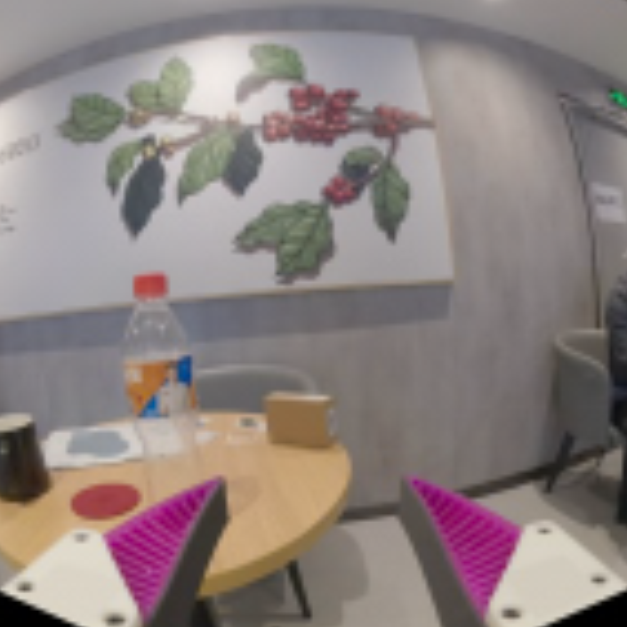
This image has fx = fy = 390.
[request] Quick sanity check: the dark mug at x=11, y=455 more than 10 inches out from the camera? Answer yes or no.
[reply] yes
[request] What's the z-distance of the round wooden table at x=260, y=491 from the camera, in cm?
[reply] 43.9 centimetres
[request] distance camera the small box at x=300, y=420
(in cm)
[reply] 59.4 centimetres
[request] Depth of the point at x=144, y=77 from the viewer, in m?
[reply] 1.430 metres
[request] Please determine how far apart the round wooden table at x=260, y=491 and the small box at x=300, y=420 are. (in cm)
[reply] 16.9 centimetres
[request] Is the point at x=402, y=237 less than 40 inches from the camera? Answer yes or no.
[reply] no
